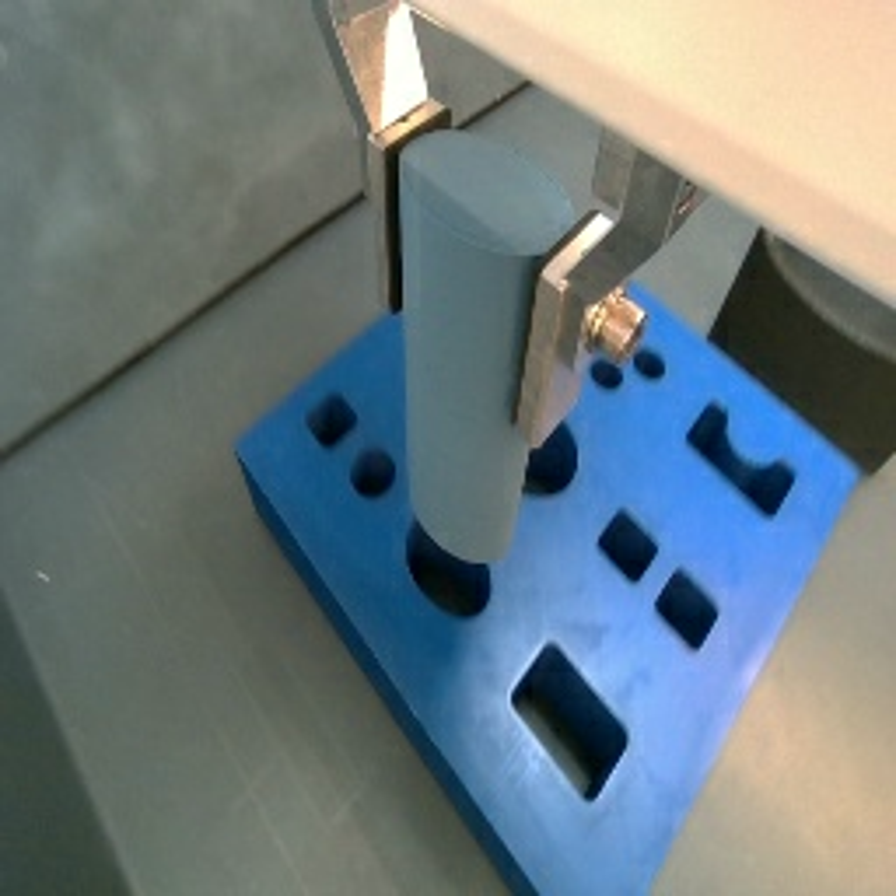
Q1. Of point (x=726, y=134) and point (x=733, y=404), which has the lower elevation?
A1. Point (x=733, y=404)

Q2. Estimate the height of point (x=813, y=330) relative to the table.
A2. About 4.4 centimeters

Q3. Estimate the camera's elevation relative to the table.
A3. About 27.5 centimeters

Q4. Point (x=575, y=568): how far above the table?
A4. About 4.9 centimeters

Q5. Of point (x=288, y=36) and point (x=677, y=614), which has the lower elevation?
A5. Point (x=677, y=614)

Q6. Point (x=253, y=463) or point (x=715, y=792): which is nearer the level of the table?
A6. Point (x=715, y=792)

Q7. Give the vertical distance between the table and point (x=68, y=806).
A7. About 1.5 centimeters

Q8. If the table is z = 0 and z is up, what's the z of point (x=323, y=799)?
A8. About 0.0 centimeters

